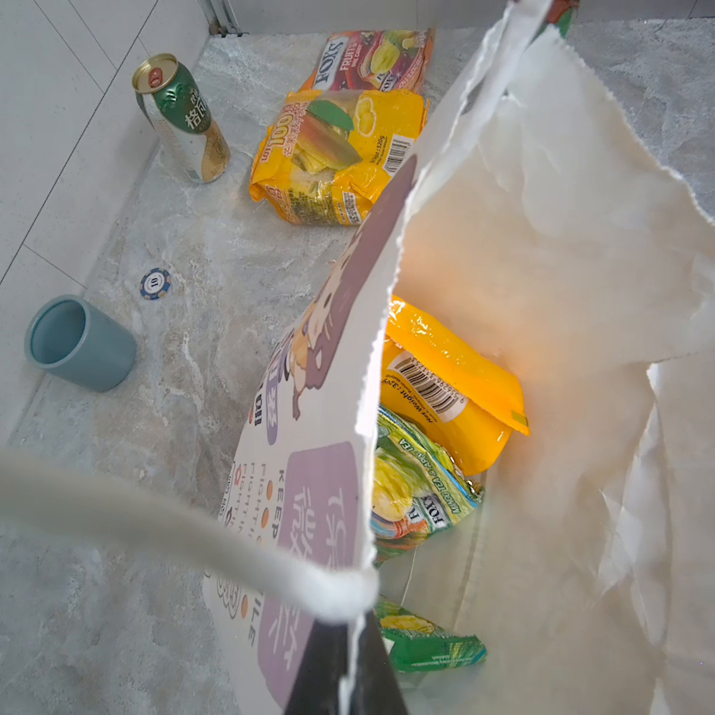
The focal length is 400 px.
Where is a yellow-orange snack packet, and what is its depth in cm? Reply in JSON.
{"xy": [459, 395], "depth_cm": 25.6}
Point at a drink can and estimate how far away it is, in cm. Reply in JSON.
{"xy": [169, 98], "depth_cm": 43.3}
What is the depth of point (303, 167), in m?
0.435
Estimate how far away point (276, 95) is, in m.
0.561
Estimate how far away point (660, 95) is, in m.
0.431
